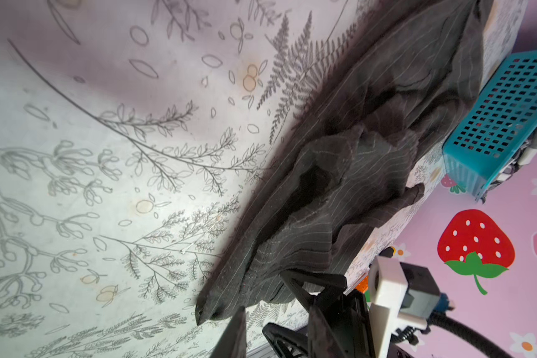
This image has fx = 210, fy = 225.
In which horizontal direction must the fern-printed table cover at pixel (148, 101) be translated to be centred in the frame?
right
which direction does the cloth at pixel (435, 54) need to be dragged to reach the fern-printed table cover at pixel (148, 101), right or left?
left
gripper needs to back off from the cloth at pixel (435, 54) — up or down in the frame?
down
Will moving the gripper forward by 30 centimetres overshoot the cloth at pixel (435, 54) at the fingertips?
yes
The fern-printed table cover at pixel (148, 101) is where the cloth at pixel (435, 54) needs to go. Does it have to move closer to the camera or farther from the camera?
closer
